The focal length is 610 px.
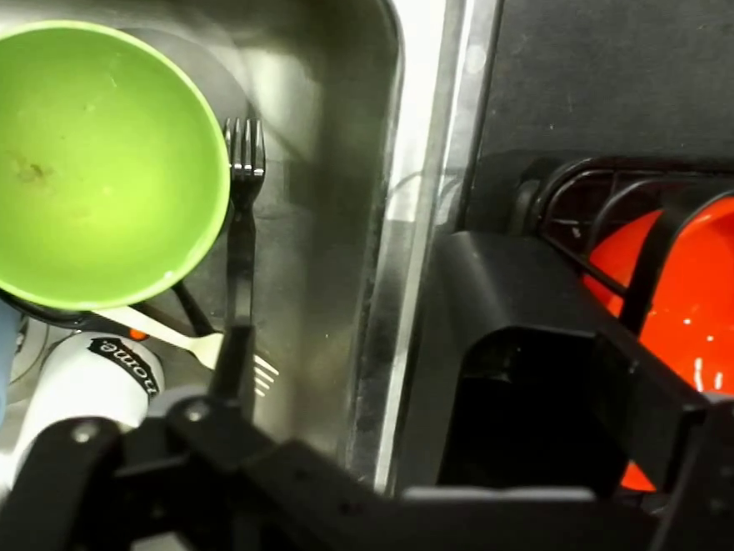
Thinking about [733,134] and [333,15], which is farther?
[733,134]

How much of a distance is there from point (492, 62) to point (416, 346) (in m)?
0.15

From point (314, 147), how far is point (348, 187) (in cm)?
6.3

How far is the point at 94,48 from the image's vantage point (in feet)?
0.91

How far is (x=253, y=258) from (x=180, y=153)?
0.11 m

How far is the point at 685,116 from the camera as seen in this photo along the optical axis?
33.4 centimetres

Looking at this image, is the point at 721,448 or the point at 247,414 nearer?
the point at 721,448

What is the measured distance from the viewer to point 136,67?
0.29m

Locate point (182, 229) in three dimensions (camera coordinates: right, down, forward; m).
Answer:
(-0.102, -0.026, 0.332)

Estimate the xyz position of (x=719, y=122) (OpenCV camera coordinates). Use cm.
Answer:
(18.5, -8.1, 34.3)

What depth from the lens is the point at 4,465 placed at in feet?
1.32

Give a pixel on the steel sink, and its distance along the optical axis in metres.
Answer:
(422, 133), 0.289 metres

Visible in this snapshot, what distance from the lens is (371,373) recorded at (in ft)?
1.10

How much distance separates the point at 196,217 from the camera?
0.33 metres

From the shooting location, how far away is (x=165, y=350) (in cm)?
43.0

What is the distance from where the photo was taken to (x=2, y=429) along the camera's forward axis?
404 millimetres

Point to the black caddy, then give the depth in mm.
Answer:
(510, 283), 209 mm

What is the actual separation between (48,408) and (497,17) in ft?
1.02

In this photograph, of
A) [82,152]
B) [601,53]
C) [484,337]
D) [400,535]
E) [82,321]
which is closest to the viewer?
[400,535]
